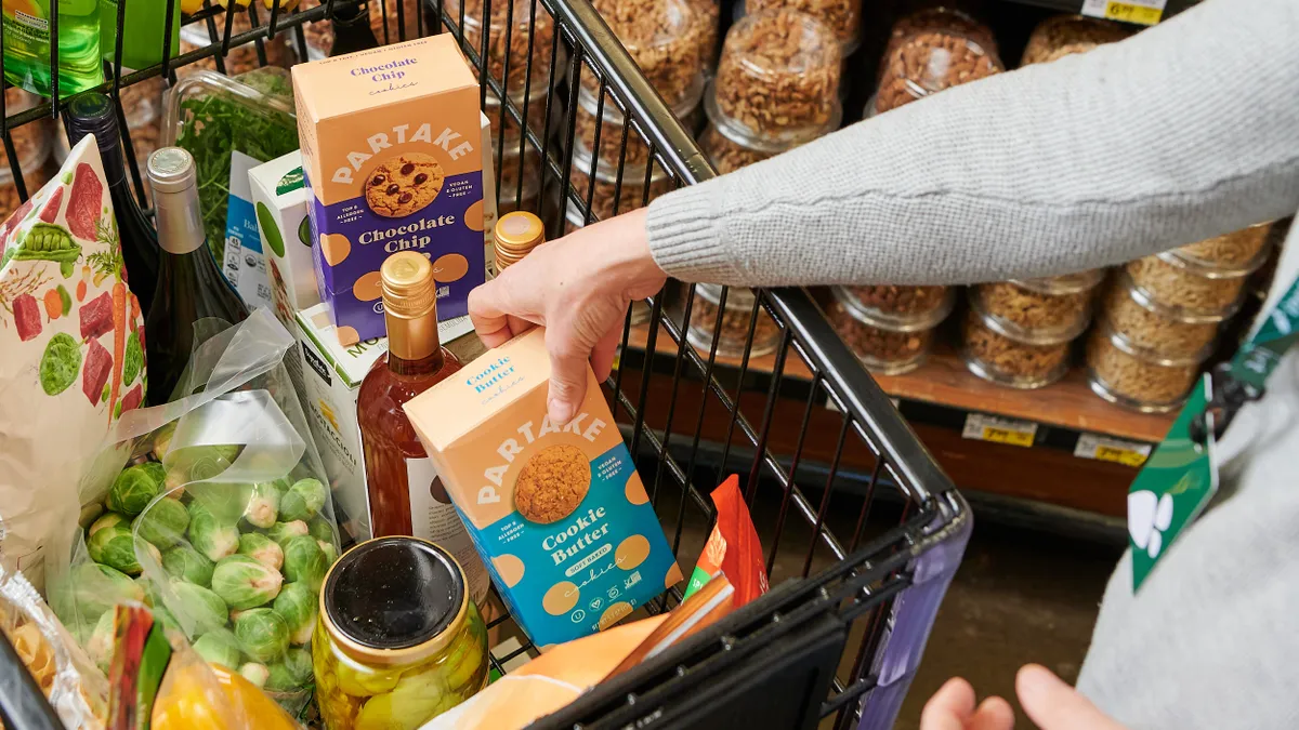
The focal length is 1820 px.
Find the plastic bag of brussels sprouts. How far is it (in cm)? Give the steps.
Pixel: (215, 517)
Opposite edges: (204, 658), (227, 330)
Size in pixels = √((227 - 204)² + (658 - 330)²) = 329 px
Actual size ≈ 19.6 cm
Depth = focal length · actual size / size in pixels = 1820 · 19.6 / 329 = 108.4 cm
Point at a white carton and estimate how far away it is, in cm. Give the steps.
Pixel: (340, 407)
Opposite edges: (327, 305), (343, 529)
Size in pixels = √((343 - 327)² + (529 - 305)²) = 225 px
Actual size ≈ 14.2 cm
Depth = focal length · actual size / size in pixels = 1820 · 14.2 / 225 = 114.9 cm
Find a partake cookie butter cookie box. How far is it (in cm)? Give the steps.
Pixel: (546, 494)
Opposite edges: (466, 367), (618, 619)
Size in pixels = √((618 - 466)² + (619 - 367)²) = 294 px
Actual size ≈ 17.0 cm
Depth = focal length · actual size / size in pixels = 1820 · 17.0 / 294 = 105.2 cm
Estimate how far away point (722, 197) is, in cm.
96.3
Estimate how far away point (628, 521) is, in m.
1.091
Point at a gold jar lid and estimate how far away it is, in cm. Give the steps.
Pixel: (394, 600)
Opposite edges: (320, 614), (466, 588)
Size in pixels = √((466 - 320)² + (614 - 588)²) = 148 px
Actual size ≈ 8.2 cm
Depth = focal length · actual size / size in pixels = 1820 · 8.2 / 148 = 100.8 cm
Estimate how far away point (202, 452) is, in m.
1.108
